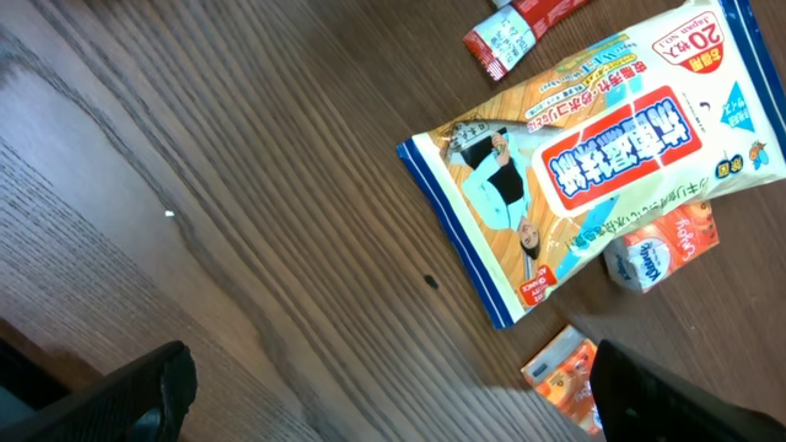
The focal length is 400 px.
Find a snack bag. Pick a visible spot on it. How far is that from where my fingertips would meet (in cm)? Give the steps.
Where the fingertips would meet: at (389, 362), depth ≈ 9.5 cm
Snack bag: at (640, 133), depth ≈ 23.2 cm
Ahead = object depth − fingertip depth = 23.2 − 9.5 = 13.7 cm
Right of the fingertips ≈ 14.6 cm
Down from the fingertips ≈ -8.6 cm
Total distance = √(ahead² + right² + down²) = √(13.7² + 14.6² + (-8.6)²) = 21.8 cm
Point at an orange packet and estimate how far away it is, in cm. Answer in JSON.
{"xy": [558, 368], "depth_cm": 28.0}
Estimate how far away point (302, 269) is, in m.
0.253
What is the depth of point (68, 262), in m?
0.226
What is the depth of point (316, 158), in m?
0.241
